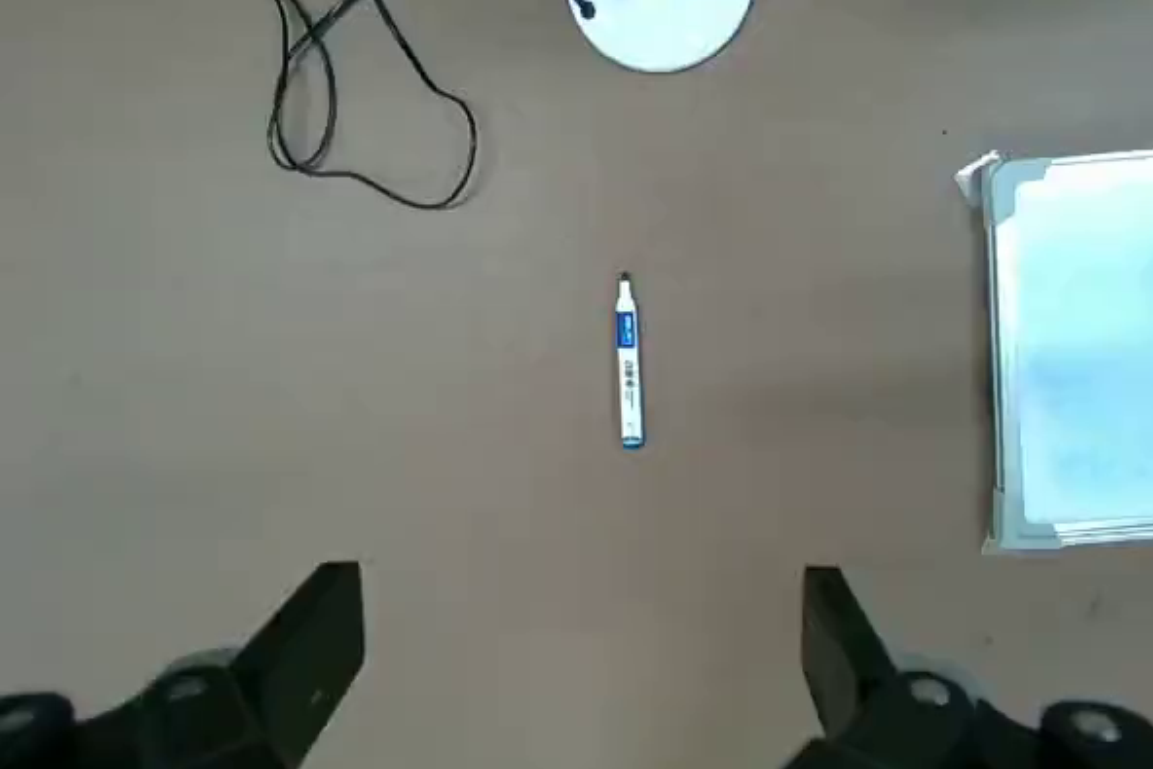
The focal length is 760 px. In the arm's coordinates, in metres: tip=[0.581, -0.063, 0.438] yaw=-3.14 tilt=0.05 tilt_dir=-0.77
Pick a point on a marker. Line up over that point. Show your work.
Marker: at (630, 366)
Where the gripper would land: (646, 346)
Gap right in the image ~ -0.012 m
Gap up in the image ~ -0.016 m
Image right, in the arm's axes = (cos(yaw), sin(yaw)) = (cos(-3.14), sin(-3.14)) = (-1.000, -0.002)
Image up, in the arm's axes = (-sin(yaw), cos(yaw)) = (0.002, -1.000)
Move = gap right * image right + gap up * image up = -0.012 * (-1.000, -0.002) + (-0.016) * (0.002, -1.000) = (0.012, 0.016) m
Goal = tip + move = (0.581, -0.063) + (0.012, 0.016) = (0.593, -0.047) m
Length of the move = sqrt(0.012**2 + 0.016**2) = 0.02000 m
Lined up before moving (within 0.02 m)? 0.02000 >= 0.02, so no
